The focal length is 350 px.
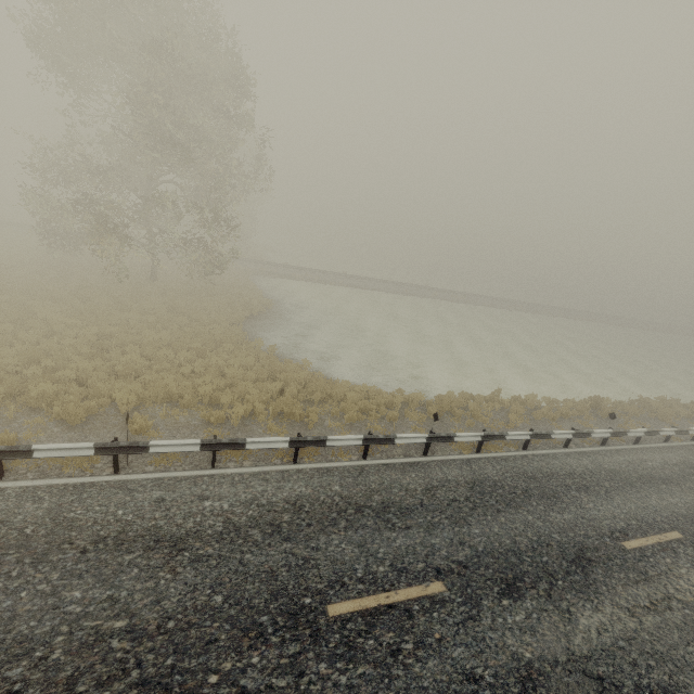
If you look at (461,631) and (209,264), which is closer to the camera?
(461,631)

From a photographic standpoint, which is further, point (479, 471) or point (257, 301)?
point (257, 301)

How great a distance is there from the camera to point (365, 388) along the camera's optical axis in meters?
13.6

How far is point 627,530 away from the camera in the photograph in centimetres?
875

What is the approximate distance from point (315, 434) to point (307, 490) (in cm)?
266

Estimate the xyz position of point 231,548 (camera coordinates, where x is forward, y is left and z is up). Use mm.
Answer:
(6297, 2096, -3650)

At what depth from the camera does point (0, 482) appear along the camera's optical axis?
22.4 ft

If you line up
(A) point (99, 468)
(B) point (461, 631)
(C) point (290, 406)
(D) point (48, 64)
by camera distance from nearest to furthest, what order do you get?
(B) point (461, 631)
(A) point (99, 468)
(C) point (290, 406)
(D) point (48, 64)

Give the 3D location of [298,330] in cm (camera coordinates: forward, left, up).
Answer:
(2120, 295, 103)

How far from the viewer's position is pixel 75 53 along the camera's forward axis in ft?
55.3

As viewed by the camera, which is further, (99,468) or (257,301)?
(257,301)

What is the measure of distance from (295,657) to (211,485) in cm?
385

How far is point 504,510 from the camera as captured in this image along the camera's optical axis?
28.3 feet

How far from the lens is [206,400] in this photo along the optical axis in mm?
11086

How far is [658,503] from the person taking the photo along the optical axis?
10.1 metres

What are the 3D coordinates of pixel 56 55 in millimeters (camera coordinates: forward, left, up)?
(16938, 14159, 14212)

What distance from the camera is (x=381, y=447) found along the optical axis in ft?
35.0

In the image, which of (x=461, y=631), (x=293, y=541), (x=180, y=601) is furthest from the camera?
(x=293, y=541)

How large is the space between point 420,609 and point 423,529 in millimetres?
1790
